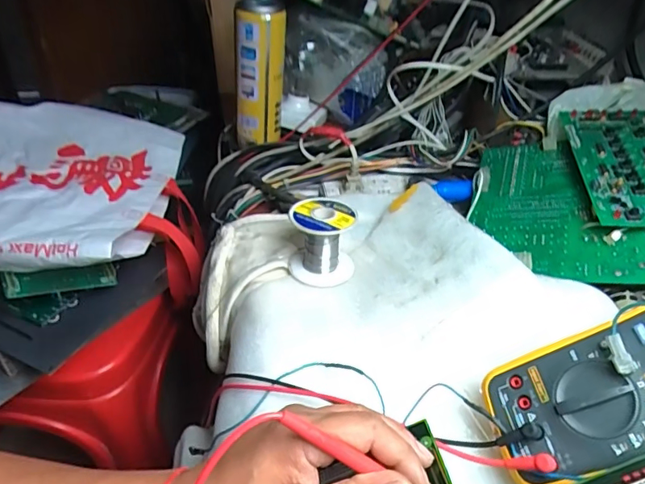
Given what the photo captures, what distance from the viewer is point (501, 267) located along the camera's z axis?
403mm

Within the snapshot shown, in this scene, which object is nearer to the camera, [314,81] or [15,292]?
[15,292]

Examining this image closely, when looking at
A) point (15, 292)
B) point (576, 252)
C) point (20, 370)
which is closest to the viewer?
point (576, 252)

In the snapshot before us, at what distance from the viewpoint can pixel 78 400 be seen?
644mm

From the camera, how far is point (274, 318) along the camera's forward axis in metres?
0.44

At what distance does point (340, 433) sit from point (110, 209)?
0.47 meters

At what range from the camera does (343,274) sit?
492 mm

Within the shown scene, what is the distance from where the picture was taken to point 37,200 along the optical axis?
0.59m

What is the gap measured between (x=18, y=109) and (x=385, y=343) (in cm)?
61.0

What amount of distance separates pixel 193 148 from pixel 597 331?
2.585ft

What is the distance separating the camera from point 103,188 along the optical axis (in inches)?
25.15

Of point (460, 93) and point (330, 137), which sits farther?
point (460, 93)

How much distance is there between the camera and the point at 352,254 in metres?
0.52

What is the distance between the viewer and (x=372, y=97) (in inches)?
30.29

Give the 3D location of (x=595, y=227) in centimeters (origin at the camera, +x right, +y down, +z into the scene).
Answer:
(25.1, -1.4, 45.2)

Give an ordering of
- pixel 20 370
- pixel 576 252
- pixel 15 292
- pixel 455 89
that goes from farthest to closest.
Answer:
pixel 455 89
pixel 20 370
pixel 15 292
pixel 576 252

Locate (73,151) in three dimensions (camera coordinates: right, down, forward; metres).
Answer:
(-0.349, -0.127, 0.690)

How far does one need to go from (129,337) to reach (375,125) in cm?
44.1

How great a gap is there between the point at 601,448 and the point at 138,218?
522 millimetres

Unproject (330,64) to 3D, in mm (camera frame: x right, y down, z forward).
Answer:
(13, -278, 770)

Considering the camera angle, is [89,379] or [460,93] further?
[460,93]

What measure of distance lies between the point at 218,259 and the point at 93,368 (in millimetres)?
262

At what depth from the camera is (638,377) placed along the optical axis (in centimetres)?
28.4
